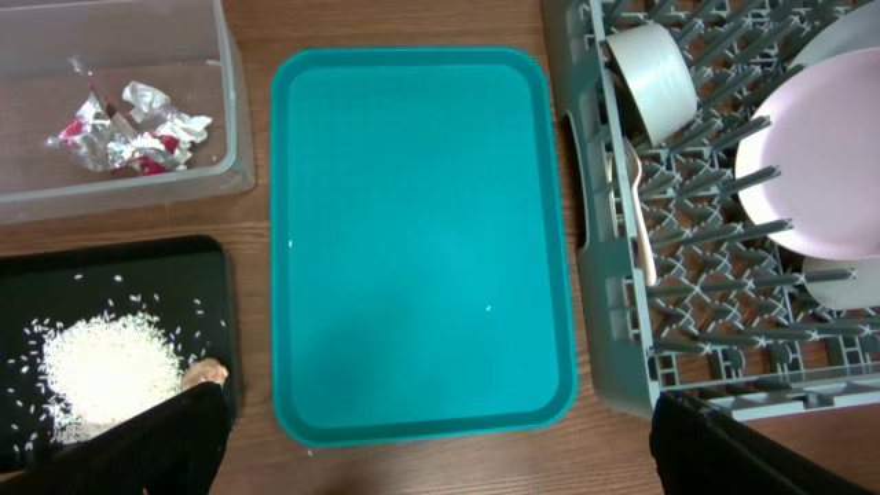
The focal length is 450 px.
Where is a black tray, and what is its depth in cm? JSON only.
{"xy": [175, 268], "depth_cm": 44.7}
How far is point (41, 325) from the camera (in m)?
0.43
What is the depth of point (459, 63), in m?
0.51
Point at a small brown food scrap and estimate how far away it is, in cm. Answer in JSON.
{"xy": [206, 370], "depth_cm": 41.9}
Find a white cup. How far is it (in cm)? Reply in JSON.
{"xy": [649, 63], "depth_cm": 38.7}
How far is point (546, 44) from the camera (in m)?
0.52
